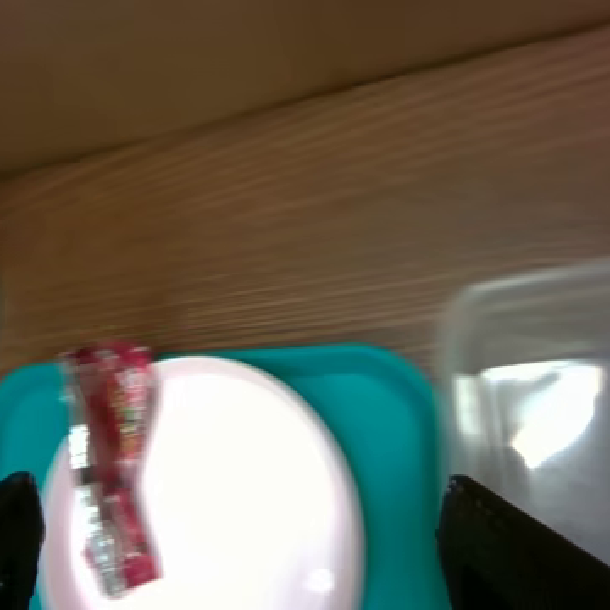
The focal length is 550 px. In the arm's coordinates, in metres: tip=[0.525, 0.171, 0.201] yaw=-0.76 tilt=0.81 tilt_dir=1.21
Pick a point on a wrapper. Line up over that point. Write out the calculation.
Wrapper: at (110, 471)
Where the gripper would land: (390, 484)
Error right in the picture ~ -0.150 m
Error up in the picture ~ 0.005 m
Picture right, in the arm's axes = (cos(yaw), sin(yaw)) = (cos(-0.76), sin(-0.76)) = (0.725, -0.689)
Picture up, in the arm's axes = (-sin(yaw), cos(yaw)) = (0.689, 0.725)
Move = error right * picture right + error up * picture up = -0.150 * (0.725, -0.689) + 0.005 * (0.689, 0.725) = (-0.105, 0.107) m
Target = tip + move = (0.525, 0.171) + (-0.105, 0.107) = (0.420, 0.278) m
Distance to move = sqrt((-0.105)**2 + 0.107**2) = 0.150 m
Lined up before moving (within 0.02 m)? 0.150 >= 0.02, so no
